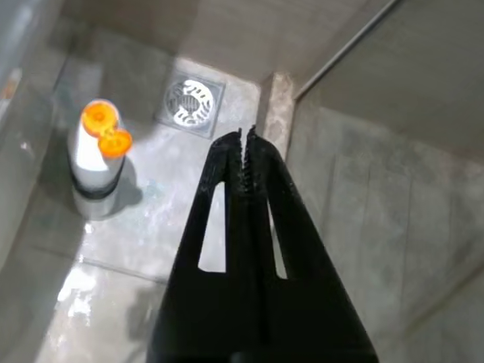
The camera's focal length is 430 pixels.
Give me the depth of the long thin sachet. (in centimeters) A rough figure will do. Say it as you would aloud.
Long thin sachet not found.

teleop here, will the floor drain fit between the pads at 5 centimetres open?
Nope.

Point to an orange cap.
column 115, row 143

